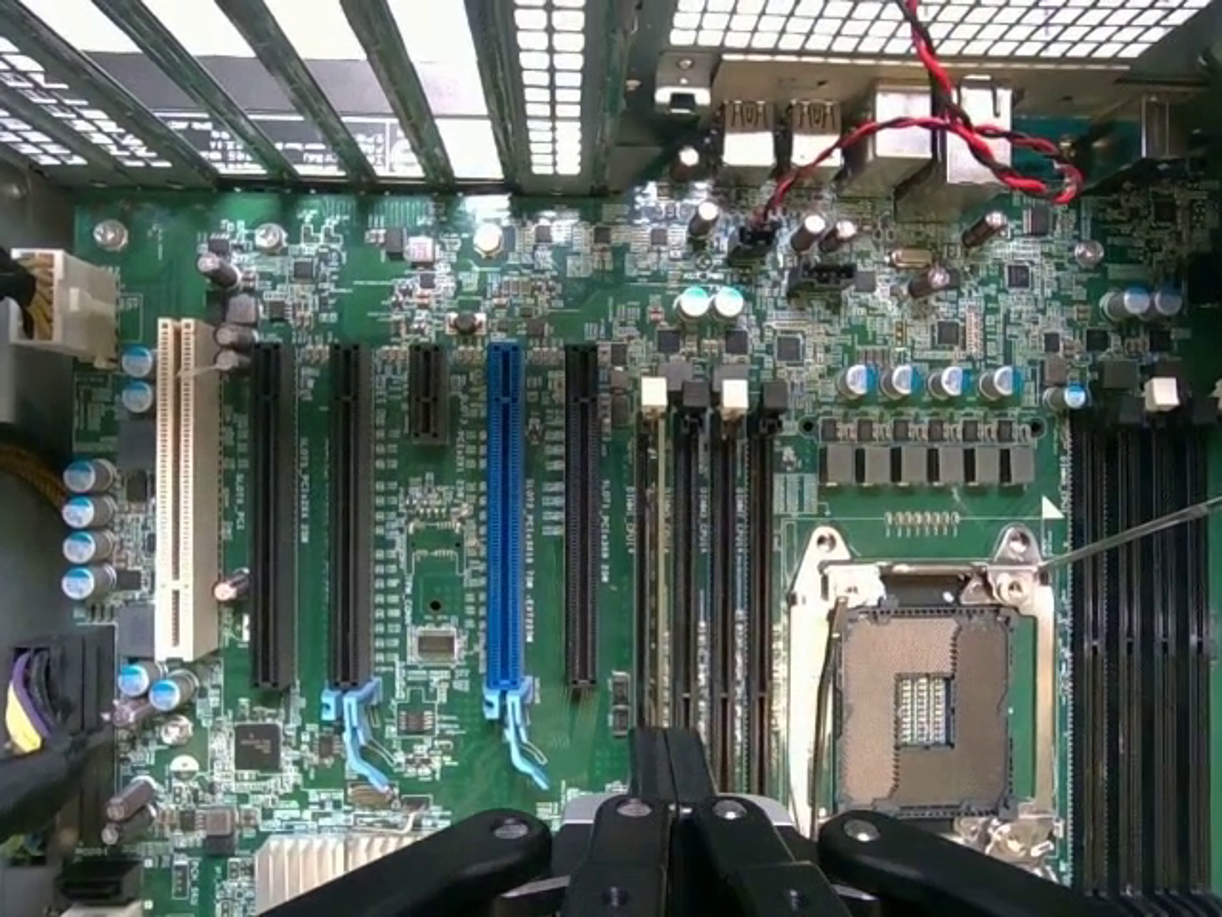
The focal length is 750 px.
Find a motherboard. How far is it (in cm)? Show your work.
Position in the image: (506, 482)
Endpoints: (88, 556), (1080, 540)
Span in the image = √((1080 − 88)² + (556 − 540)²) = 992 px
Real span ≈ 27.1 cm
Depth = focal length × real span ÷ span in the image = 750 × 27.1 ÷ 992 = 20.5 cm
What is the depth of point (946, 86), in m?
0.104
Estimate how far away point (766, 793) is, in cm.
20.6
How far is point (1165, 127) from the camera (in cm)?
19.2
